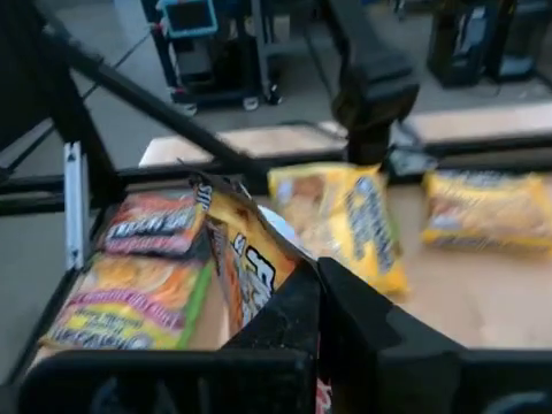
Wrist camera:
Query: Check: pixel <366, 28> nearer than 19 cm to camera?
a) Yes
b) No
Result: b)
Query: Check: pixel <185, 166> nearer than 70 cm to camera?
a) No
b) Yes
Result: b)
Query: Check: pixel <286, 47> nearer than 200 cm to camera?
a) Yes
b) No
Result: b)
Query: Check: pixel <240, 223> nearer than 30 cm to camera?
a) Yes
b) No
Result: a)
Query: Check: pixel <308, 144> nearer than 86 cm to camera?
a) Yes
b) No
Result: a)
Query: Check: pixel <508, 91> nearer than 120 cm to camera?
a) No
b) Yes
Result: a)
